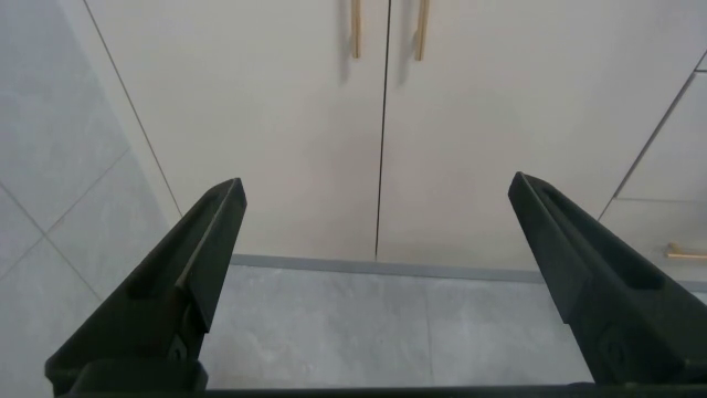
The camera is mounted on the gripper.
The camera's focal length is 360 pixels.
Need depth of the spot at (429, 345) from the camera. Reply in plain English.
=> It's roughly 28.6 in from the lens.
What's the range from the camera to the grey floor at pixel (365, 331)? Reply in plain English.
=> About 29.8 in.
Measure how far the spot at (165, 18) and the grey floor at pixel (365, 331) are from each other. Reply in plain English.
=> About 25.8 in, straight-line.
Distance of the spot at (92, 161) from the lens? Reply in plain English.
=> I'd estimate 20.7 in.
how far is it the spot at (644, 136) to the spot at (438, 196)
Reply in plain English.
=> About 12.5 in, straight-line.
